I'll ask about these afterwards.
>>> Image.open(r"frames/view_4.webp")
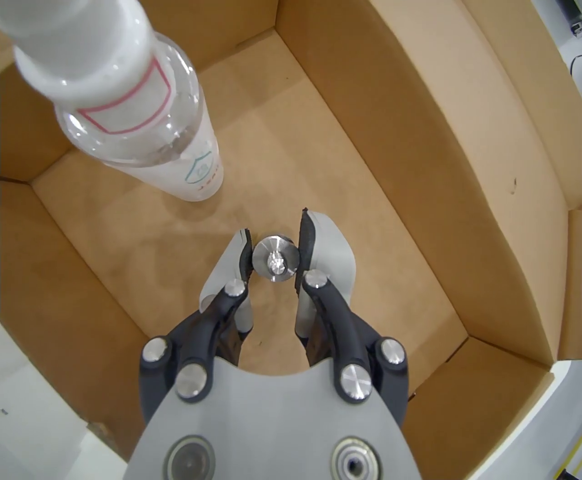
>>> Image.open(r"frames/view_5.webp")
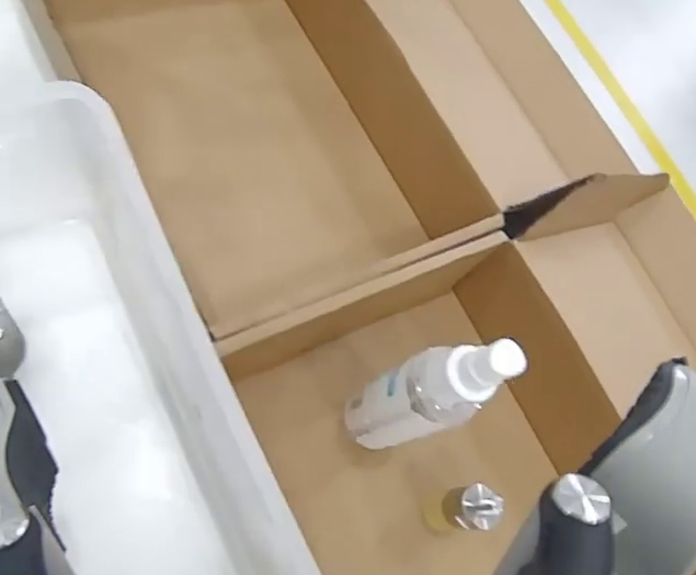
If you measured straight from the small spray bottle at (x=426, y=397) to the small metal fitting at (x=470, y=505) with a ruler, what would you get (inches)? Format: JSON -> {"answer_in": 3.2}
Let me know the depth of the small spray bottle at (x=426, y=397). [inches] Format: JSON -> {"answer_in": 9.6}
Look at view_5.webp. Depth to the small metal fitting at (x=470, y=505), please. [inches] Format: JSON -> {"answer_in": 11.0}
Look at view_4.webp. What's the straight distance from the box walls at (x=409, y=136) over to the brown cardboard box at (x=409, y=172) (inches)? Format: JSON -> {"answer_in": 1.0}
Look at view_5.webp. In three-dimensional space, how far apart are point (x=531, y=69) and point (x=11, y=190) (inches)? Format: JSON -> {"answer_in": 18.5}
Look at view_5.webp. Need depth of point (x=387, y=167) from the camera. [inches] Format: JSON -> {"answer_in": 16.5}
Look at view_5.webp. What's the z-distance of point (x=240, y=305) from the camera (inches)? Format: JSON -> {"answer_in": 13.0}
